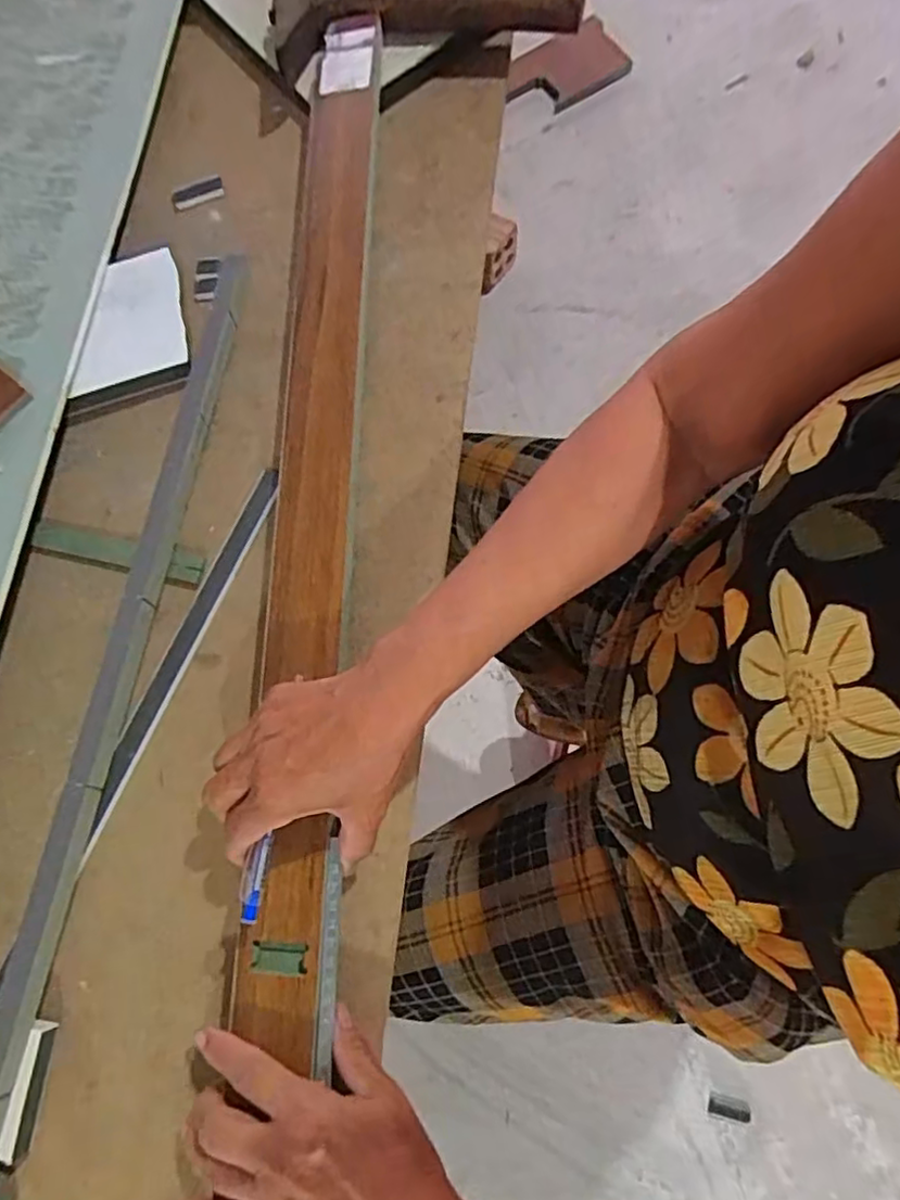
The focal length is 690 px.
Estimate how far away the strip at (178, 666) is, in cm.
47.0
